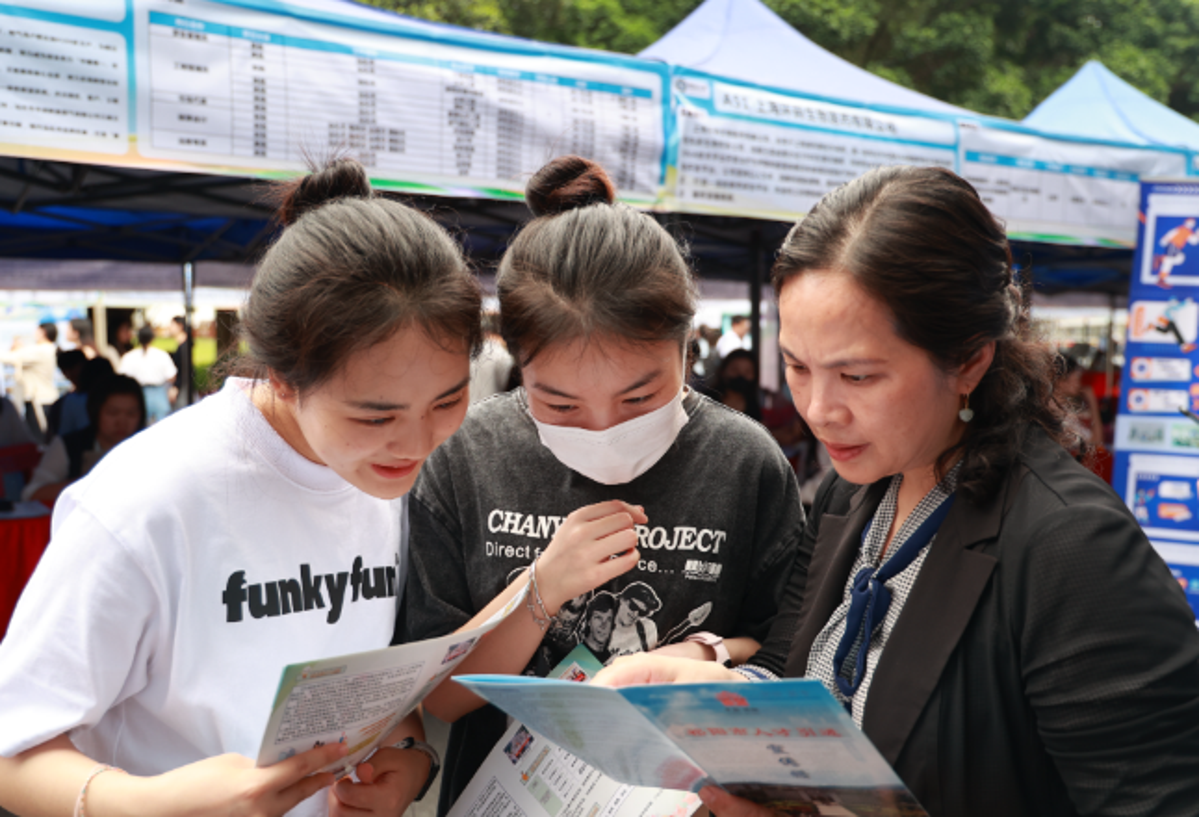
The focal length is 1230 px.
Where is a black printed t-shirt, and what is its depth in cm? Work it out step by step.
Position in the image: (635, 609)
Endpoints: (409, 576), (802, 509)
Size in pixels = sqrt((802 - 409)^2 + (576 - 509)^2) = 399 px
Real size ≈ 35.9 cm
Distance from the camera = focal length * real size / size in pixels = 1230 * 35.9 / 399 = 110.7 cm
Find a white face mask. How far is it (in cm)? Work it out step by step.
Position in the image: (617, 444)
Endpoints: (555, 455), (682, 429)
Size in pixels = sqrt((682 - 555)^2 + (455 - 429)^2) = 130 px
Real size ≈ 11.4 cm
Distance from the camera = focal length * real size / size in pixels = 1230 * 11.4 / 130 = 107.9 cm
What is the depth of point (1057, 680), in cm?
82.5
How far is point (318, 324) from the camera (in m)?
0.94
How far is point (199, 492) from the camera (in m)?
0.93
